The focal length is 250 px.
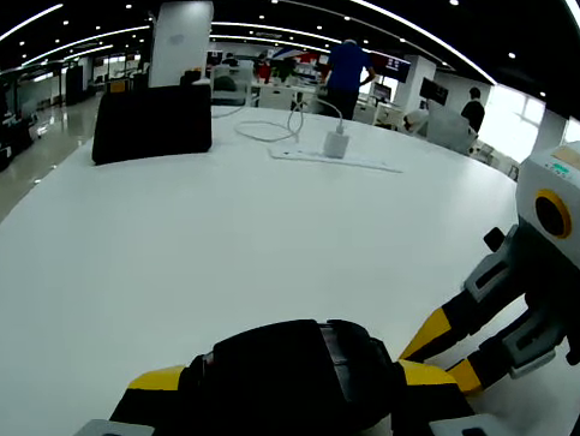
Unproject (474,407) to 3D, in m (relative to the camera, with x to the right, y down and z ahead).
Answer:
(0.136, 0.136, 0.110)

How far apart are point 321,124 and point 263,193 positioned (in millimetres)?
598

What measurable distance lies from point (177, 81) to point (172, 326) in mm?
5569

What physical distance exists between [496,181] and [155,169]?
1247 millimetres

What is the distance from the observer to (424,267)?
0.815ft

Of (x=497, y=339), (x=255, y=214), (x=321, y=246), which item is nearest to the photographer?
(x=497, y=339)

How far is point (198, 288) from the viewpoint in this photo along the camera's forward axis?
182mm

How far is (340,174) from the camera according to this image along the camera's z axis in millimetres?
432

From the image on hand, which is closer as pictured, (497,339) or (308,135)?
(497,339)

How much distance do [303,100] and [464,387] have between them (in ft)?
12.025

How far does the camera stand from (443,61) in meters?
4.604

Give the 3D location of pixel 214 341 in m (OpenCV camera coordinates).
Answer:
(-0.050, 0.079, 0.147)

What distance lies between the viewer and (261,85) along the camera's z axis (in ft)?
9.700

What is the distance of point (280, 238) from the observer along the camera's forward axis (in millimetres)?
253

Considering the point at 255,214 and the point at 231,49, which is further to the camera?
the point at 231,49

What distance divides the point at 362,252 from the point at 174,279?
0.180 meters

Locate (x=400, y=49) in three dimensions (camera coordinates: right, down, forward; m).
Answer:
(2.764, -4.466, 5.133)

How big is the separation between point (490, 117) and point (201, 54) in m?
6.527

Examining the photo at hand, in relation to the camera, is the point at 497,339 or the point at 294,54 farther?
the point at 294,54

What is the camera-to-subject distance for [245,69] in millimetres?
2653

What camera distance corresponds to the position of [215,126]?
23.72 inches

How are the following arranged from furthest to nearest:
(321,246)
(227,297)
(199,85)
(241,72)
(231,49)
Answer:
(231,49), (241,72), (199,85), (321,246), (227,297)

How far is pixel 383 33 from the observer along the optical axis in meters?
4.490
